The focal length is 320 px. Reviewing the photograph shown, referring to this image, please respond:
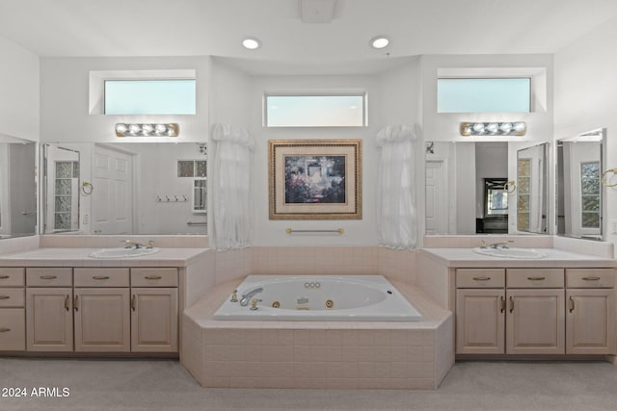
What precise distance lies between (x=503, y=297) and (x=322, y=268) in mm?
1690

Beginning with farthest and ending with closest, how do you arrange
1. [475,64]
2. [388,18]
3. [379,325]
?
1. [475,64]
2. [388,18]
3. [379,325]

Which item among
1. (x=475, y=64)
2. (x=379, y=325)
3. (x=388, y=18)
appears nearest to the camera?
(x=379, y=325)

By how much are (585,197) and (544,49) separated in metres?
1.45

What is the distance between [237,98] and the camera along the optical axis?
134 inches

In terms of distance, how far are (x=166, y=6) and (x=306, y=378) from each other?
9.67 feet

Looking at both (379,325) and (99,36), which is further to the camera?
(99,36)

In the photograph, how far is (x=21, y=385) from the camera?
228cm

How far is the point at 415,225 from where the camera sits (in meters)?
3.20

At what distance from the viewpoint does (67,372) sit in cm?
244

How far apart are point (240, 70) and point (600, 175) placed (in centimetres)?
346

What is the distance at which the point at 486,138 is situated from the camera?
125 inches

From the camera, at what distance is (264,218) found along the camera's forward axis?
139 inches

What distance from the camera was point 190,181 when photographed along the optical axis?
3.19m

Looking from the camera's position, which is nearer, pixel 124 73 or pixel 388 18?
pixel 388 18

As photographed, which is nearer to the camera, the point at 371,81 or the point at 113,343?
the point at 113,343

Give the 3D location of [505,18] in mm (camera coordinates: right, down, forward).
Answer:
(1611, -1528, 2619)

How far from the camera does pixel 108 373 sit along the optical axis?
7.89 feet

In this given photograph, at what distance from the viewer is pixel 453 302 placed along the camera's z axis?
252 centimetres

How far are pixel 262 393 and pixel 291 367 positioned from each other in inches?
9.9

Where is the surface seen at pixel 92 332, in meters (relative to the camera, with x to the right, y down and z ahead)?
(-1.71, 1.01, 2.54)

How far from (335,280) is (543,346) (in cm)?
175

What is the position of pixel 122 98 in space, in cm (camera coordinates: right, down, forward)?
(-194, -112, 334)
